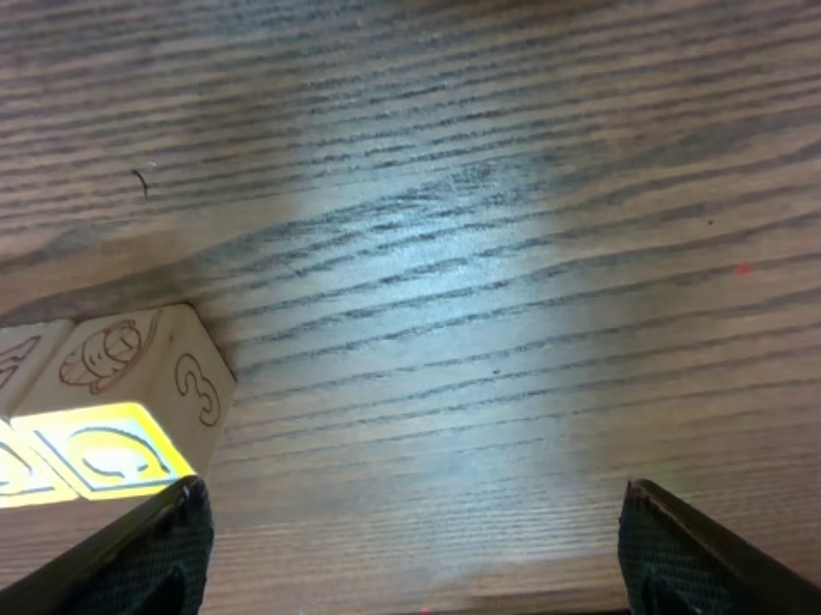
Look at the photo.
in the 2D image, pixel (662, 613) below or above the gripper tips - Below.
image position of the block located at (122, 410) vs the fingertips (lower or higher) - Higher.
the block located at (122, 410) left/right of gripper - Left.
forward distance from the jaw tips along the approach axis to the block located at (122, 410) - 0.7 inches.
